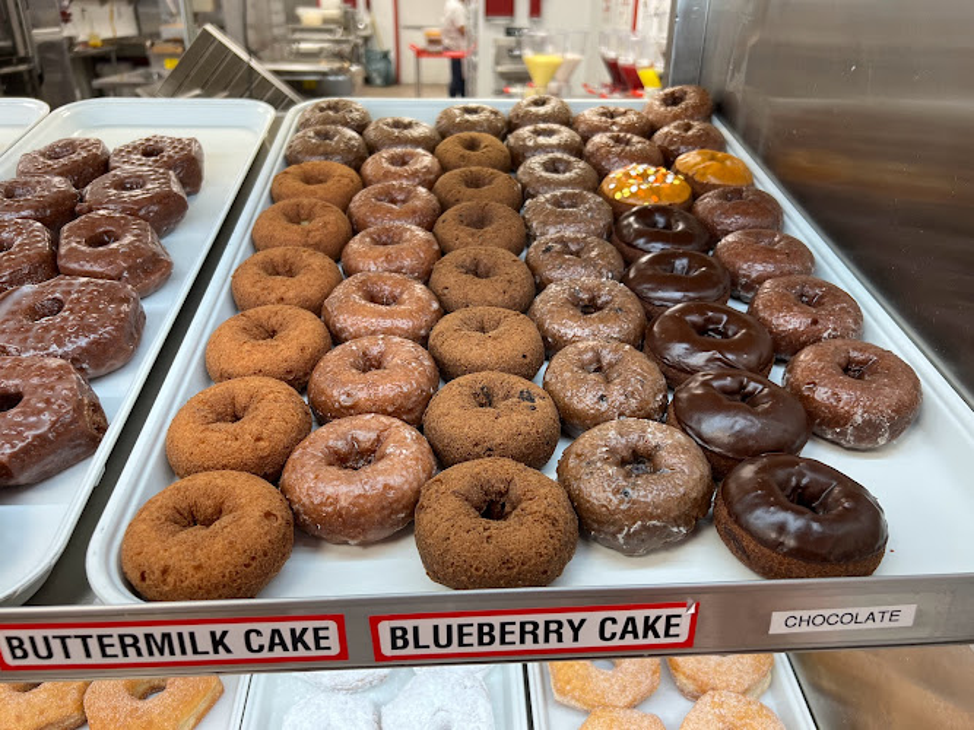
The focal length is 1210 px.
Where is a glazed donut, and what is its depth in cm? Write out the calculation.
Position in the image: (799, 520)
Edges: (717, 498), (885, 542)
Apparent size = sqrt((885 - 717)^2 + (542 - 498)^2) = 174 px
Real size ≈ 8.6 cm
Distance = focal length * real size / apparent size = 1210 * 8.6 / 174 = 59.8 cm
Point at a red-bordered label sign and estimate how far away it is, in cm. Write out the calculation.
Position in the image: (535, 632)
Edges: (374, 638), (695, 624)
Apparent size = sqrt((695 - 374)^2 + (638 - 624)^2) = 321 px
Real size ≈ 13.9 cm
Distance = focal length * real size / apparent size = 1210 * 13.9 / 321 = 52.4 cm
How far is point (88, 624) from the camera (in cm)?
50.4
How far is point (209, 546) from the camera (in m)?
0.583
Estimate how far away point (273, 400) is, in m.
0.690
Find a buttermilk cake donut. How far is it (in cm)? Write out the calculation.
Position in the image: (212, 548)
Edges: (121, 562), (291, 516)
Apparent size = sqrt((291 - 121)^2 + (562 - 516)^2) = 176 px
Real size ≈ 8.6 cm
Distance = focal length * real size / apparent size = 1210 * 8.6 / 176 = 59.1 cm
